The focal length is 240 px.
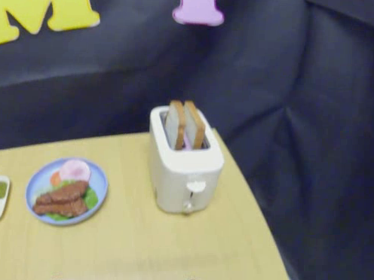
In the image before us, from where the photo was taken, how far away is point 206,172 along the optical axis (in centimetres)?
42.1

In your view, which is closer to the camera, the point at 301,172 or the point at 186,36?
the point at 186,36

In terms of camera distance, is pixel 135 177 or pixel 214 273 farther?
pixel 135 177

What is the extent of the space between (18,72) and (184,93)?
514 millimetres

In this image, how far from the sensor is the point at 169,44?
66.0 cm

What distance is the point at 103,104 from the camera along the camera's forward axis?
721 mm

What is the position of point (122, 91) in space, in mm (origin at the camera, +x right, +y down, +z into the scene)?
(-187, -175, 713)

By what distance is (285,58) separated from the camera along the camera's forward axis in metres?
0.765

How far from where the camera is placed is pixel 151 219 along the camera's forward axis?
49.4cm

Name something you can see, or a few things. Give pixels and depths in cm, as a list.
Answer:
- worktop [123,249]: 42.0 cm

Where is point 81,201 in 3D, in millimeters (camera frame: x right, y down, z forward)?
(-223, 146, 464)

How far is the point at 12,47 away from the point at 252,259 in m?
0.850

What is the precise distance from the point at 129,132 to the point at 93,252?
0.510 metres

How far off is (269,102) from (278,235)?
0.674 metres

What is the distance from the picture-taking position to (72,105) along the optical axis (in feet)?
2.238

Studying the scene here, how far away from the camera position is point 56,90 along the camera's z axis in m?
0.631

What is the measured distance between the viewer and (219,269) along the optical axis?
0.415m
